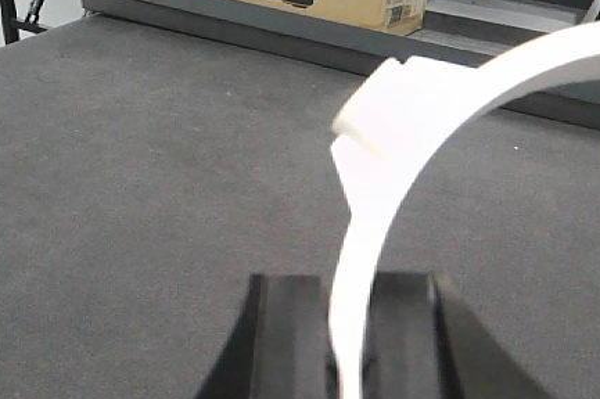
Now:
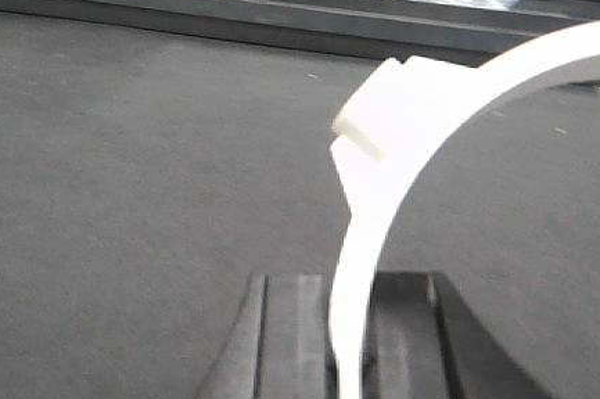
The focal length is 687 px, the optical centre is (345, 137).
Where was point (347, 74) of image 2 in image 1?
[559, 148]
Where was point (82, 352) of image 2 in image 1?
out of view
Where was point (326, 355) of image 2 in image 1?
moved
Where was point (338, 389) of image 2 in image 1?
moved
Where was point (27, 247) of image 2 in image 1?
[145, 373]
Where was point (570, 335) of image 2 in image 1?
out of view
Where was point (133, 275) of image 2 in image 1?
out of view
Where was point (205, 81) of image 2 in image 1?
hidden
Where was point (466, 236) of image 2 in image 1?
out of view
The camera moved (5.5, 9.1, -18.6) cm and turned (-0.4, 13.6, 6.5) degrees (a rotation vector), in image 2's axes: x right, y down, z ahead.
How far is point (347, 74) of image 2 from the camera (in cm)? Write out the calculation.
In image 1: (559, 148)
Lens distortion: small
With the camera's turn undone = (559, 148) rotated by (0.4, -13.6, -6.5) degrees = (389, 129)
Disparity in y = 129 - 74 = 55 px
Pixels from centre = 129 - 137 = -8 px
Depth = (focal length · move down - pixels from centre · move ahead) / disparity = (687 · 9.1 - (-8) · (-18.6)) / 55 = (6251.7 - 148.8) / 55 = 6102.9 / 55 = 111.0 cm
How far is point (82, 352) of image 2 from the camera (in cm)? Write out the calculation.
In image 1: out of view, so can't triangulate
Estimated depth ≈ 54.2 cm
